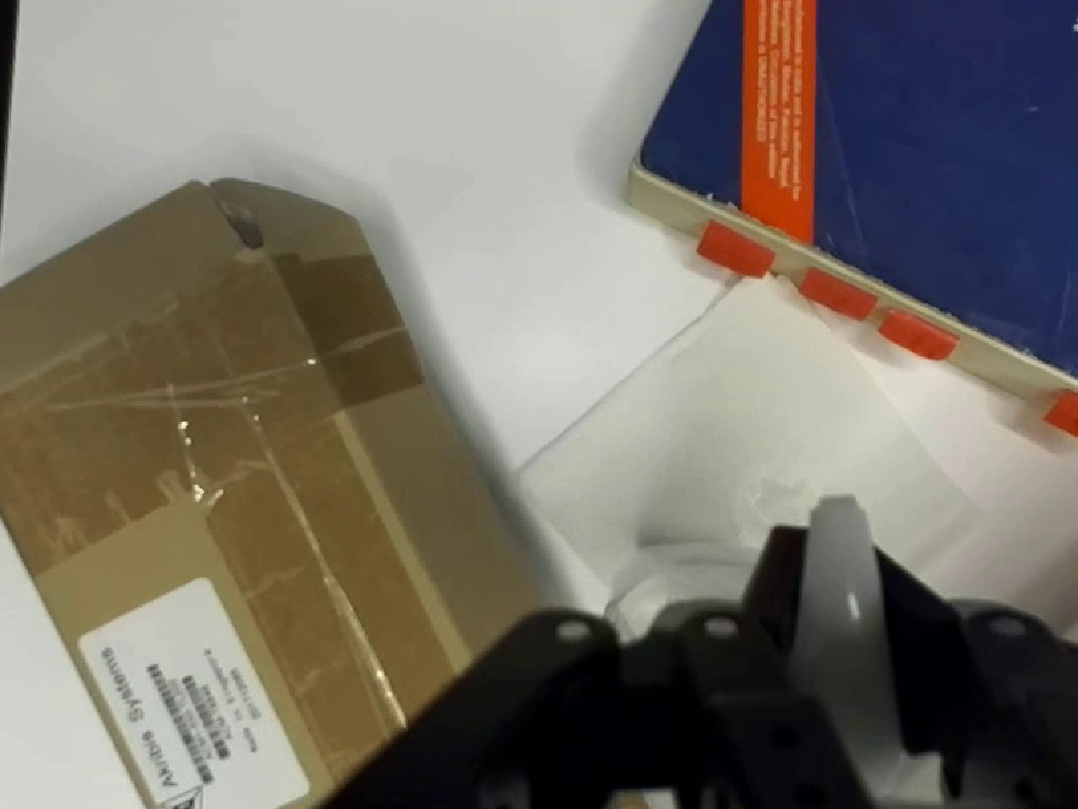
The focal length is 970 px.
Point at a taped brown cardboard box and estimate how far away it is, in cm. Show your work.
Position in the image: (211, 449)
Opposite edges: (64, 640), (461, 442)
Size in pixels = √((461 - 64)² + (640 - 442)²) = 444 px
Physical size ≈ 13.9 cm
Distance = focal length × physical size / size in pixels = 970 × 13.9 / 444 = 30.4 cm
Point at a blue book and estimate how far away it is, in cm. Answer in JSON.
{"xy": [1008, 211], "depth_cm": 32.2}
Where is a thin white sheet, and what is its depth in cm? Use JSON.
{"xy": [734, 408], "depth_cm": 36.2}
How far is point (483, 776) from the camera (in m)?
0.098
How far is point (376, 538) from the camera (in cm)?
29.7
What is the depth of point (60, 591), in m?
0.308
